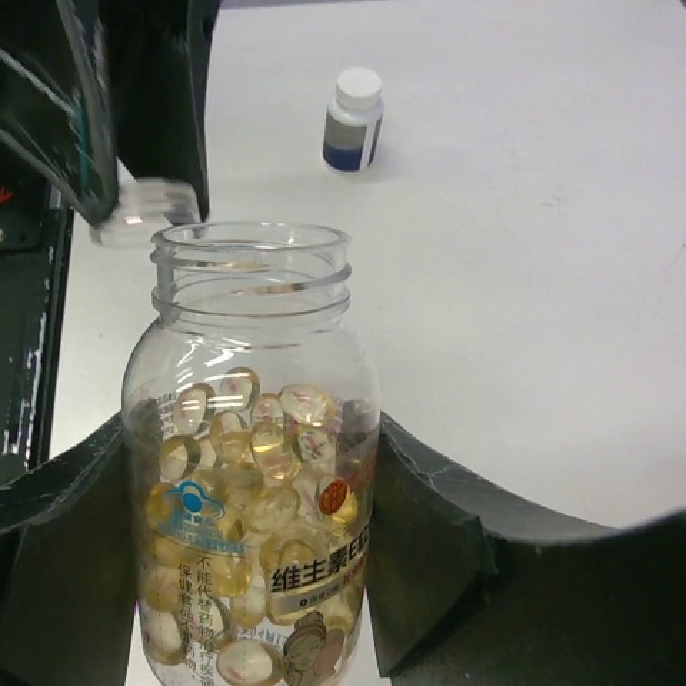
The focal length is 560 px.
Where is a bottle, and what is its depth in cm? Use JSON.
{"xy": [356, 107], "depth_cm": 47.7}
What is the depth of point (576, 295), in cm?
47.2
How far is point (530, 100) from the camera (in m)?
0.588
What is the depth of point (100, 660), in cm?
9.1
